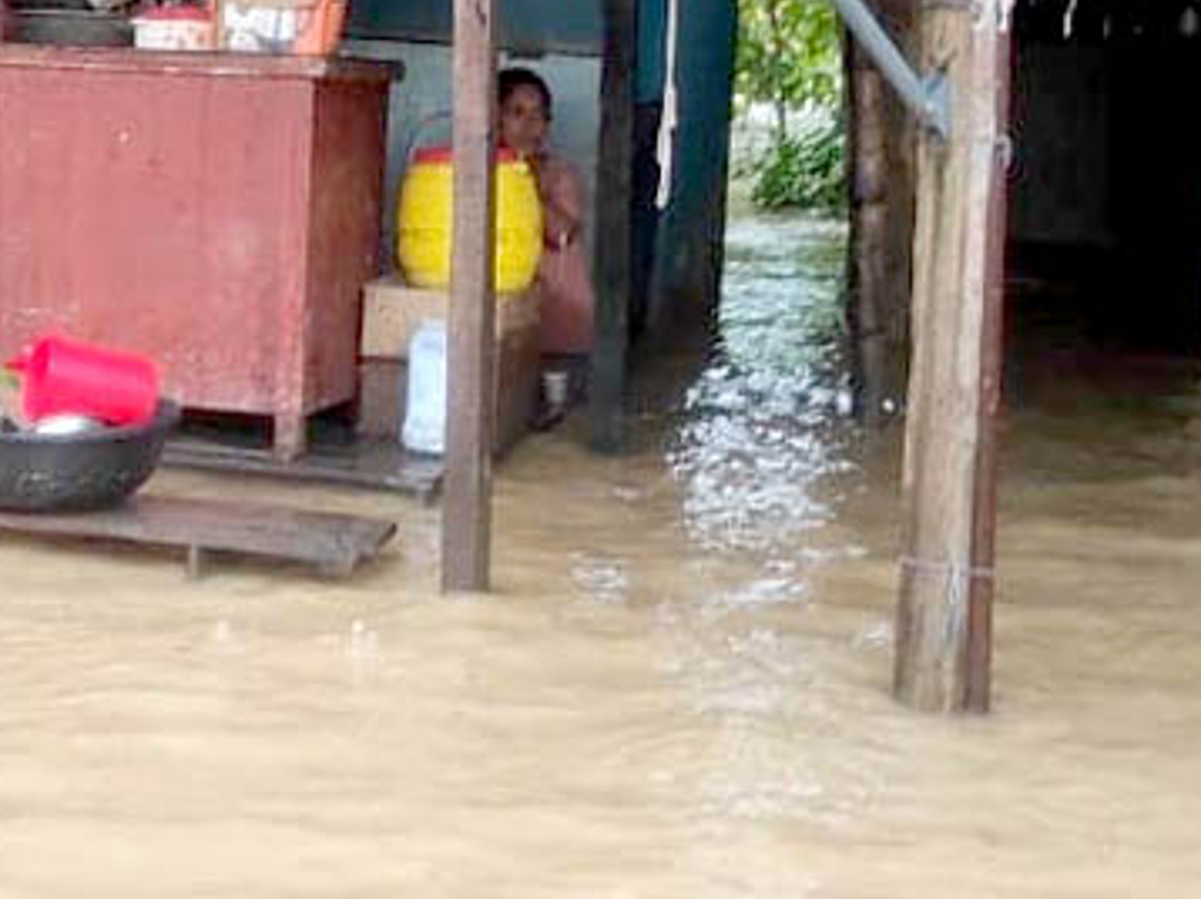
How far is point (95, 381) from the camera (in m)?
5.953
